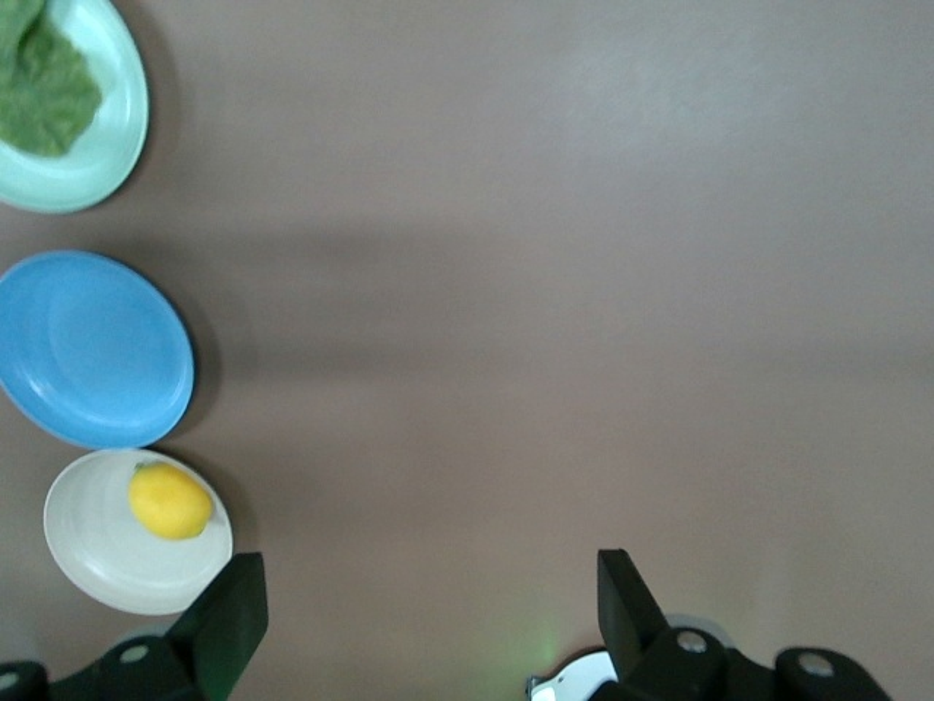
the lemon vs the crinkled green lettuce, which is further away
the lemon
